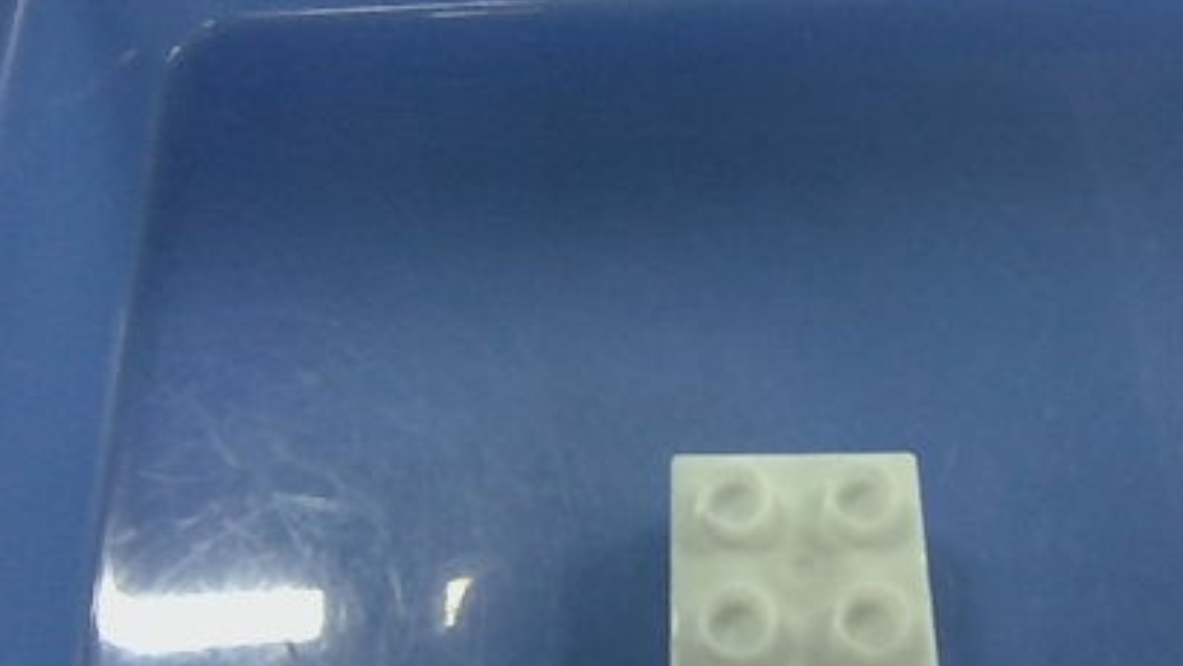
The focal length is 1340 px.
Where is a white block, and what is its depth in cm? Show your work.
Pixel: (800, 609)
Endpoints: (672, 597), (928, 597)
Span in pixels = 928 - 672 = 256 px
Real span: about 3.1 cm
Depth = focal length * real span / span in pixels = 1340 * 3.1 / 256 = 16.2 cm
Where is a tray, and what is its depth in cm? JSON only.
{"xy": [1137, 143], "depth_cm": 22.8}
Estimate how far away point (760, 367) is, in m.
0.204
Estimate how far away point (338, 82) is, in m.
0.230
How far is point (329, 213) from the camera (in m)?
0.216
